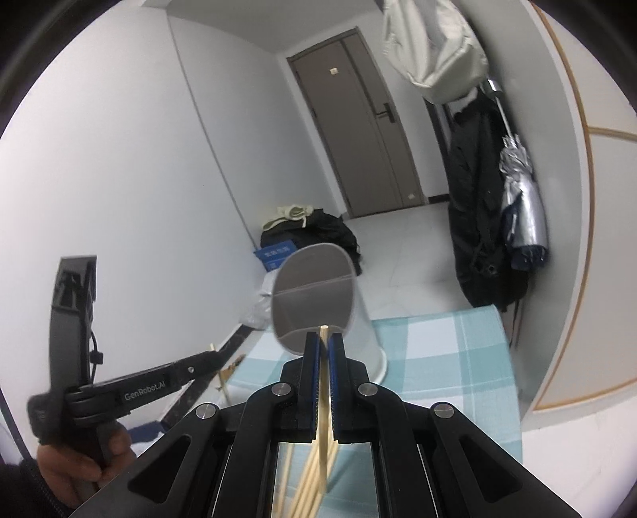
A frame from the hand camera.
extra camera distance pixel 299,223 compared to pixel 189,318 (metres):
0.35
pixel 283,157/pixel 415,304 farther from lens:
pixel 283,157
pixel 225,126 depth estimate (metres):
1.27
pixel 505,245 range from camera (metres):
0.35
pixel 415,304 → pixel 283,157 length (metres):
1.52
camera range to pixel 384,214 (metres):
2.39
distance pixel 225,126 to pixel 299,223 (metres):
0.84
